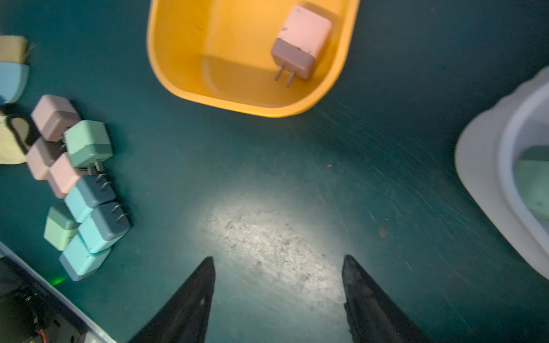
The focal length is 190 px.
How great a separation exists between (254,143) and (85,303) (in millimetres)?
331

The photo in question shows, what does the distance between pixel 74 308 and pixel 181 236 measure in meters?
0.218

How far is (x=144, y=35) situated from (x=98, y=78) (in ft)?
0.291

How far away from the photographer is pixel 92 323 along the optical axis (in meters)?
0.274

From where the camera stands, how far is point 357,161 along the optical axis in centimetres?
18.9

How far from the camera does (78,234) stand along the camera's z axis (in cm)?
24.7

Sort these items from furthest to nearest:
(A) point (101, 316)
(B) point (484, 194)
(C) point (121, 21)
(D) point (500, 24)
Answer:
(A) point (101, 316) > (C) point (121, 21) > (D) point (500, 24) > (B) point (484, 194)

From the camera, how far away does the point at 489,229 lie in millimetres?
167

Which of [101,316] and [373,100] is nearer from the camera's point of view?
[373,100]

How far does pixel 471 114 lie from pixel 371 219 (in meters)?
0.121

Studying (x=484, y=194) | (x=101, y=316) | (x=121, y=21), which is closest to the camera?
(x=484, y=194)

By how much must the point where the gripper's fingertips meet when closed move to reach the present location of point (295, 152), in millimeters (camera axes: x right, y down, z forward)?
(17, -62, 109)

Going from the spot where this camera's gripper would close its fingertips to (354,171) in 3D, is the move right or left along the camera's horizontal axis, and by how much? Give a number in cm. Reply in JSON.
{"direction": "right", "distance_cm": 7.5}

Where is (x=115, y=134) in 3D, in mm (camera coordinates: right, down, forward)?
(-212, -36, 257)

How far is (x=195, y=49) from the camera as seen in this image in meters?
0.210

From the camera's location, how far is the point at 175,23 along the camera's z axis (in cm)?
18.9

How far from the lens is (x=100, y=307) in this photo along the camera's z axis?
0.888ft

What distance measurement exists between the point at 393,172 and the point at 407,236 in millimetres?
58

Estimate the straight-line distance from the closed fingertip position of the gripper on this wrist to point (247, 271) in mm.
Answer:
144

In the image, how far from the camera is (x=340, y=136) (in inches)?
7.58

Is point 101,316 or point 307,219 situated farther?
point 101,316

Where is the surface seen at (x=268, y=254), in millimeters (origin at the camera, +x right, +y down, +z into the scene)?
(-5, 94, 212)

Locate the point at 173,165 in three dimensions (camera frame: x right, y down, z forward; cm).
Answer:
(-12.4, 0.2, 23.7)

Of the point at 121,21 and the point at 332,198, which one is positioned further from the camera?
the point at 121,21

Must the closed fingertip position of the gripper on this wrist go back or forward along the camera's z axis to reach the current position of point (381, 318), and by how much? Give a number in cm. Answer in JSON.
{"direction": "back", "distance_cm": 2.8}

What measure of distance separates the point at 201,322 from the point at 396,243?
0.178 metres

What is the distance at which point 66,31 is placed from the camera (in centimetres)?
27.2
